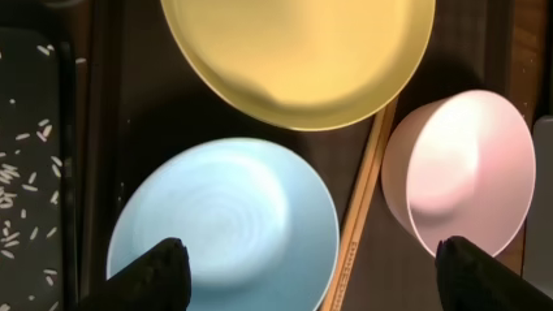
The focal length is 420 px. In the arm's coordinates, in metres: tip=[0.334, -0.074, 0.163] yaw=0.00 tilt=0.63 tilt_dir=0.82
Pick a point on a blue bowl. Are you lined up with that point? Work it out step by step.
Blue bowl: at (236, 198)
Where the gripper would land if lowered vertically: (182, 164)
Offset right in the image ≈ 0.033 m
Offset up in the image ≈ -0.024 m
Image right, in the arm's axes = (cos(yaw), sin(yaw)) = (cos(0.00), sin(0.00)) = (1.000, 0.000)
Image up, in the arm's axes = (-sin(yaw), cos(yaw)) = (0.000, 1.000)
Move = offset right × image right + offset up × image up = 0.033 × (1.000, 0.000) + (-0.024) × (0.000, 1.000) = (0.033, -0.024) m
Target = tip + move = (0.334, -0.074) + (0.033, -0.024) = (0.367, -0.098) m
Distance to move = √(0.033² + (-0.024)²) = 0.041 m
Lined up (within 0.02 m)? 0.041 ≥ 0.02, so no
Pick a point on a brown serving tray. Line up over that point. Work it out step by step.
Brown serving tray: at (158, 113)
Where the gripper would land if lowered vertically: (182, 164)
Offset right in the image ≈ -0.012 m
Offset up in the image ≈ 0.028 m
Image right, in the arm's axes = (cos(yaw), sin(yaw)) = (cos(0.00), sin(0.00)) = (1.000, 0.000)
Image up, in the arm's axes = (-sin(yaw), cos(yaw)) = (0.000, 1.000)
Move = offset right × image right + offset up × image up = -0.012 × (1.000, 0.000) + 0.028 × (0.000, 1.000) = (-0.012, 0.028) m
Target = tip + move = (0.334, -0.074) + (-0.012, 0.028) = (0.322, -0.046) m
Distance to move = √((-0.012)² + 0.028²) = 0.030 m
Already lined up (within 0.02 m)? 0.030 ≥ 0.02, so no
